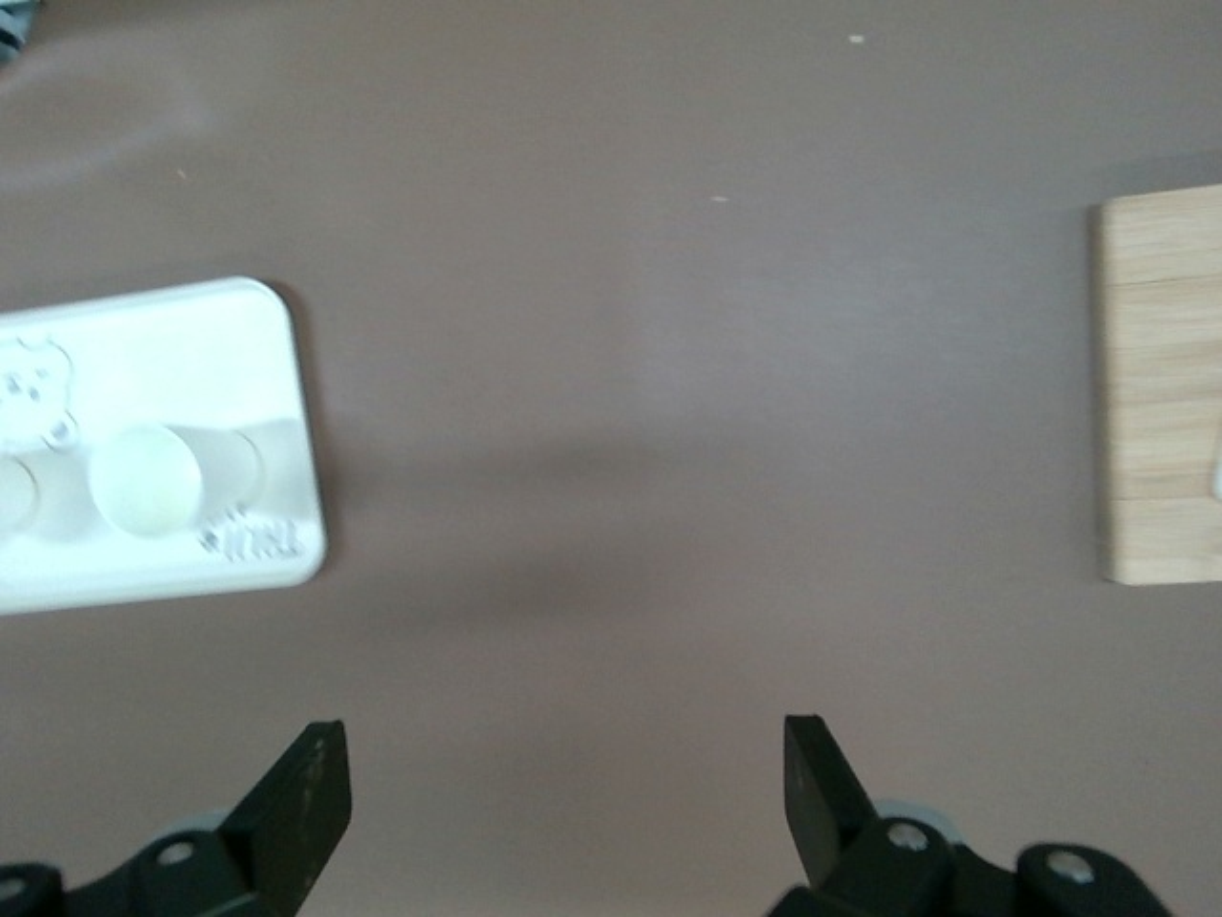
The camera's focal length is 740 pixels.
### Does the cup near [159, 478] fit in 5.4 cm of space side to side?
nope

### Distance of the cup near [159, 478] from the lens in centimetres?
roughly 47 cm

